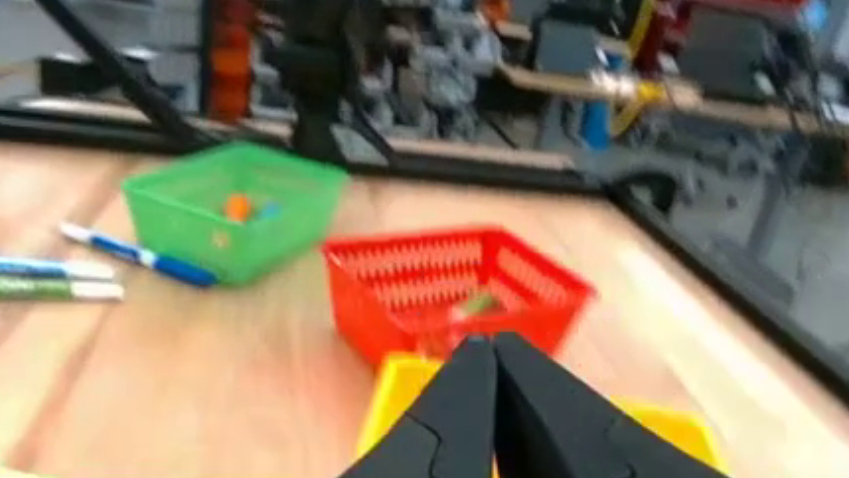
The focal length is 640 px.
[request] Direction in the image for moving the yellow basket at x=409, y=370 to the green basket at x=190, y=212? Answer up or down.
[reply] Up.
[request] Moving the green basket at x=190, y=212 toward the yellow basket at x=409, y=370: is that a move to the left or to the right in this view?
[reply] Right.
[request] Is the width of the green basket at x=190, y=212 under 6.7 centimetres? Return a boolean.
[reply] False
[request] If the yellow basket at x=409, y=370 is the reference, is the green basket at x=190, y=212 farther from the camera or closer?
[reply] Farther.
